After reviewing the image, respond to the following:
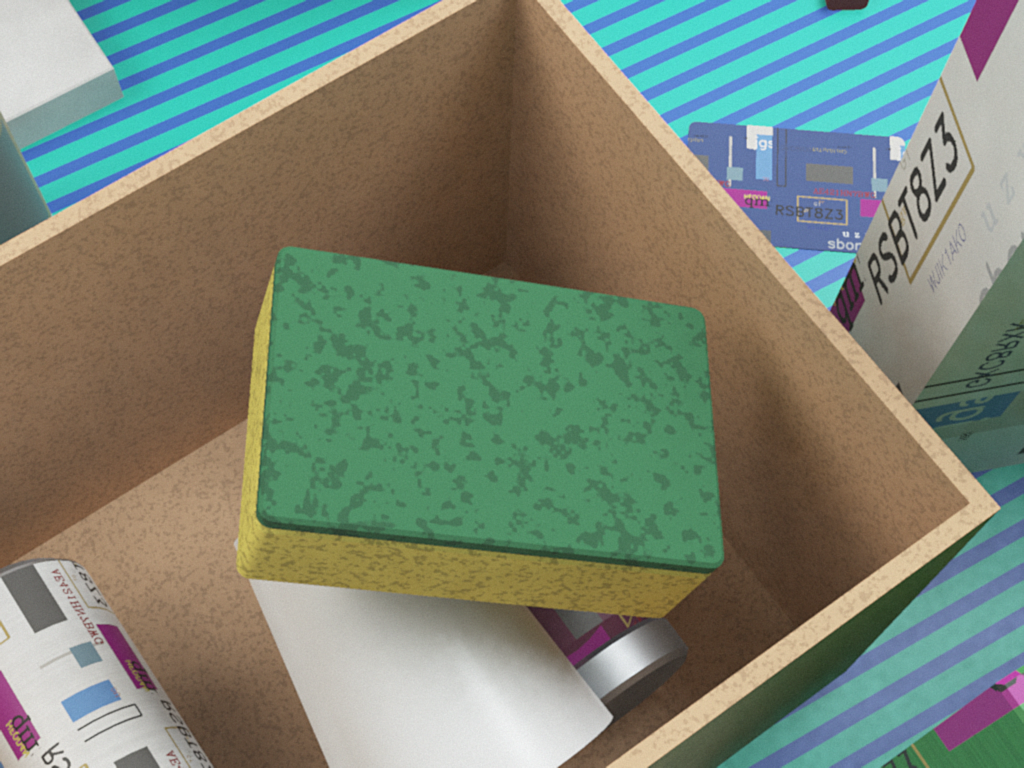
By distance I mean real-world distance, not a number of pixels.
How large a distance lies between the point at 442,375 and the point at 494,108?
0.14 meters

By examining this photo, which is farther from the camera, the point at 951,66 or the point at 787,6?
the point at 787,6

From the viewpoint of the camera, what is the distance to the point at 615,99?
1.385 ft

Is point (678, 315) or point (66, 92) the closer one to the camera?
point (678, 315)

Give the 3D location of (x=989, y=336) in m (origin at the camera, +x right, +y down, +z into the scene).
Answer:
(0.135, -0.013, 0.438)

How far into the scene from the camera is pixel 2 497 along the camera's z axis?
49.3cm

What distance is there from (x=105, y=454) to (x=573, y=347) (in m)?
0.20

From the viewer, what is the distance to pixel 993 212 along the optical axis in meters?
0.40

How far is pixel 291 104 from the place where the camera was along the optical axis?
41.6 centimetres

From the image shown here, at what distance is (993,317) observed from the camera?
426 millimetres

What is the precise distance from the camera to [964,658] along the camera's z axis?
1.745 feet

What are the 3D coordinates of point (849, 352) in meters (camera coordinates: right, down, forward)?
(0.085, -0.008, 0.389)

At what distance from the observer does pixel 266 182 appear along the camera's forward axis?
0.44 metres

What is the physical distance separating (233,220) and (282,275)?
75 mm

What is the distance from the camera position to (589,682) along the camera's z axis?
463 millimetres

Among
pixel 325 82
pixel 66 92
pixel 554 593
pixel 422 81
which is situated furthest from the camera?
pixel 66 92

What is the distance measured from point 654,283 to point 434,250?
101 mm
